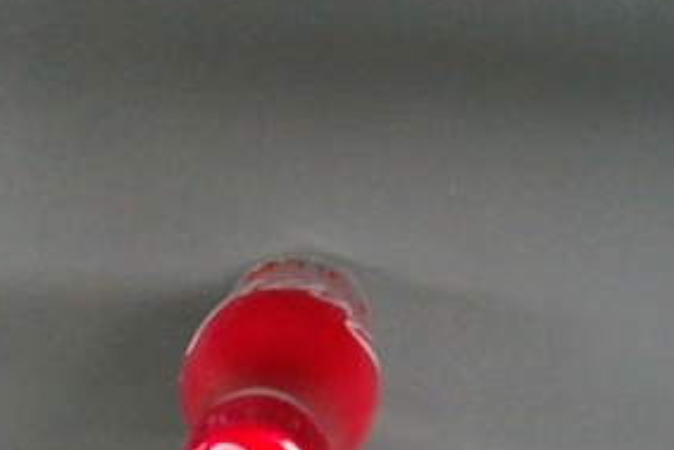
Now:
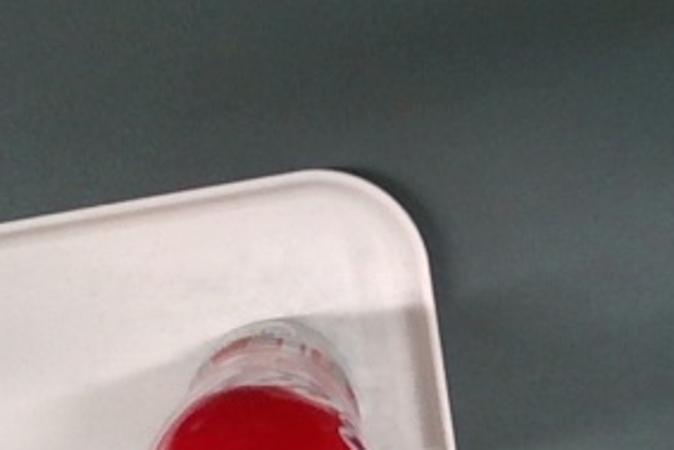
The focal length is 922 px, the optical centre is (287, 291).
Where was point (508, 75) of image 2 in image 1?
out of view
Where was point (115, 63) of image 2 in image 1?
out of view
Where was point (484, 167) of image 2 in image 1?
out of view
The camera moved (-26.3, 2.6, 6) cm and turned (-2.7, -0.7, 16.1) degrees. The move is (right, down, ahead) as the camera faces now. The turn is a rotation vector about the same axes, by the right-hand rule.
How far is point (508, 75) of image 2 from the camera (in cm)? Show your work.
Match in image 1: out of view, so can't triangulate
Depth by eye: about 28.2 cm
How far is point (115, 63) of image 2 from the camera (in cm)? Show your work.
Match in image 1: out of view, so can't triangulate
Depth by eye: about 28.4 cm
